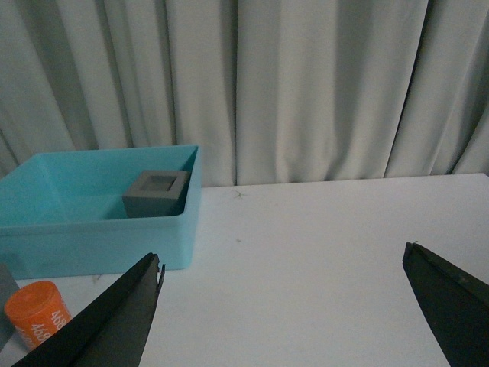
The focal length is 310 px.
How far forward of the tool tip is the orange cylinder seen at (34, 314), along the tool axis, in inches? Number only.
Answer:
5
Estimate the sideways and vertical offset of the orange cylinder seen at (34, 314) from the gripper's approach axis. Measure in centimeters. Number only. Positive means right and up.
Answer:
-22, -19
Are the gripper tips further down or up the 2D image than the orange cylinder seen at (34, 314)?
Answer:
up
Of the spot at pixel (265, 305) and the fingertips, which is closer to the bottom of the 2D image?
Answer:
the spot at pixel (265, 305)
